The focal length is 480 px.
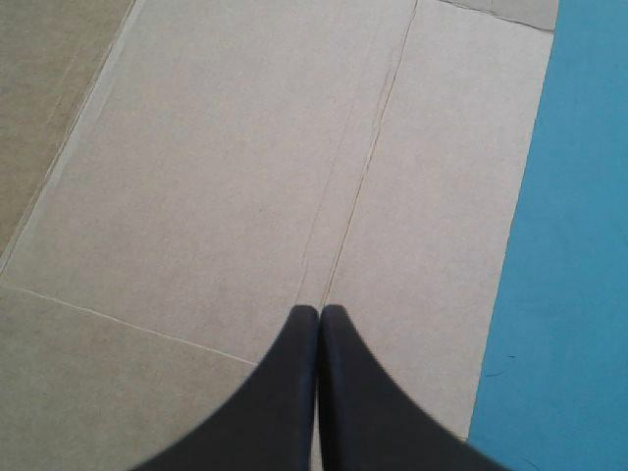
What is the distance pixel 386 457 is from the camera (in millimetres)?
62

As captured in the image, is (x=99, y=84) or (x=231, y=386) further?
(x=99, y=84)

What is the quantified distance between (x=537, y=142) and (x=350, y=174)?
12.7 centimetres

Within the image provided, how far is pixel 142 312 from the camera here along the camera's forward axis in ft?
0.928

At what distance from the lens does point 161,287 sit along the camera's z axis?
11.31 inches

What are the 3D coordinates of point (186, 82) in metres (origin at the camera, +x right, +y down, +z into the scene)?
(-0.084, -0.087, 0.326)

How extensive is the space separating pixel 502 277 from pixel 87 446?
25.4 centimetres

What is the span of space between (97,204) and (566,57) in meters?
0.330

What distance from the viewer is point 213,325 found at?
0.928 feet

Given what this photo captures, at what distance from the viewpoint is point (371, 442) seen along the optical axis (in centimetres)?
6.6

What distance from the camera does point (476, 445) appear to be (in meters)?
0.273

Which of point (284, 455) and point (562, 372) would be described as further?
point (562, 372)

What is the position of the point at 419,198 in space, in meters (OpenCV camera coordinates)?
(0.068, -0.009, 0.311)

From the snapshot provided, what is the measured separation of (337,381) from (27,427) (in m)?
0.252

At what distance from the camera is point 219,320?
0.284 meters

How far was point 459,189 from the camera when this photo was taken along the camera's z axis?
31.4 cm

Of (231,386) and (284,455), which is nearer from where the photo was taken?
(284,455)

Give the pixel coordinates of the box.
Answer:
[227, 167]
